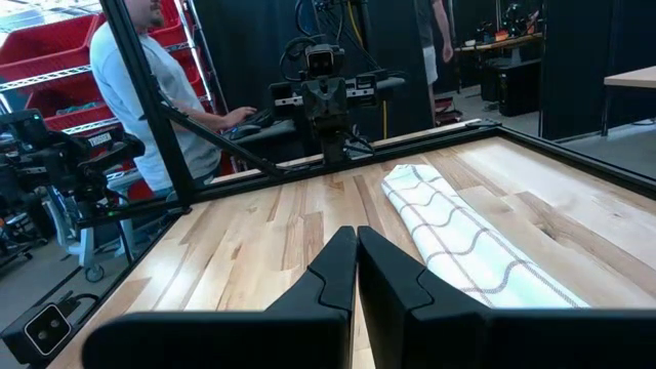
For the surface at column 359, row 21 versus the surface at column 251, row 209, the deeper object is the surface at column 359, row 21.
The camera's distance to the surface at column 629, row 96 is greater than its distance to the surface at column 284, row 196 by 79.1 inches.
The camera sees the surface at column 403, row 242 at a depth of 17.4 inches.
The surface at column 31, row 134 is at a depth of 27.1 inches.
